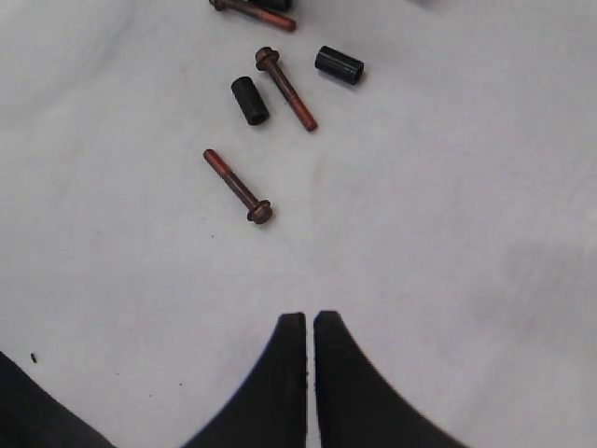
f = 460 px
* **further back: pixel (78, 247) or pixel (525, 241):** pixel (78, 247)
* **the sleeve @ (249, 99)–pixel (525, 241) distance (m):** 0.218
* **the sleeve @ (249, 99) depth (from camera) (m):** 0.346
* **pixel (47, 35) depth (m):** 0.408
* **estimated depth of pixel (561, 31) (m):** 0.331
